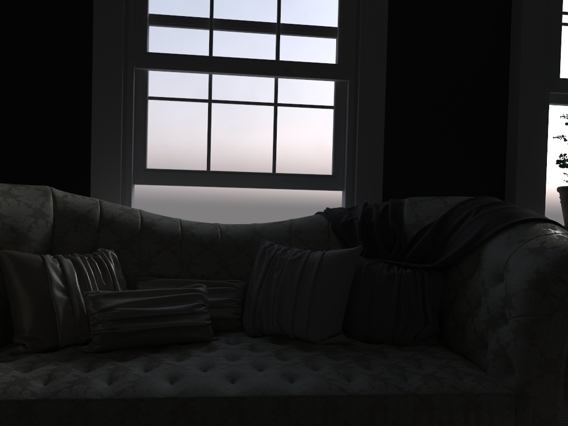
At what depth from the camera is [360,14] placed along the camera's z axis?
3181 millimetres

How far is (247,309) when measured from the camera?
2407 millimetres

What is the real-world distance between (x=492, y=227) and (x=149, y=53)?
2240mm

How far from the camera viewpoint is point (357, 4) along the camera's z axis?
3.22 metres

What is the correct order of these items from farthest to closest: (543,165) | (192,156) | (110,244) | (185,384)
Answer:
(543,165) > (192,156) > (110,244) > (185,384)

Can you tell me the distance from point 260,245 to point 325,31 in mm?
1571

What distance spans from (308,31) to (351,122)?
0.65 metres

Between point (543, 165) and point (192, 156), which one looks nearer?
point (192, 156)

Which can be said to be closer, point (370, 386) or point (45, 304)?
point (370, 386)

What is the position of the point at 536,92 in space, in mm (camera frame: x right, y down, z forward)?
(1711, -884, 3331)

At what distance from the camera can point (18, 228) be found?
2.21 meters

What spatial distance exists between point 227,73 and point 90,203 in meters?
1.21

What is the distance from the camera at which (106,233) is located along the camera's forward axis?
247cm

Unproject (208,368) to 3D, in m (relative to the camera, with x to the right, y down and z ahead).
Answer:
(-0.29, 0.55, 1.86)

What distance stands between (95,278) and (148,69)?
1.47m

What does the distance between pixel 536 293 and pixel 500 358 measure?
293mm

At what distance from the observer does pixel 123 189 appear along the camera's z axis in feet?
10.1

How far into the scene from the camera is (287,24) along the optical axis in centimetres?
317

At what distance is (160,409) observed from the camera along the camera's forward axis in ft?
5.25

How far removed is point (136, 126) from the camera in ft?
10.2

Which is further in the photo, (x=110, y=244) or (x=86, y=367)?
(x=110, y=244)

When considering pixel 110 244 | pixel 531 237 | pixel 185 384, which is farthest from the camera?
pixel 110 244

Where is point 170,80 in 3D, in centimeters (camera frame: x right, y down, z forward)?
(-73, -91, 315)
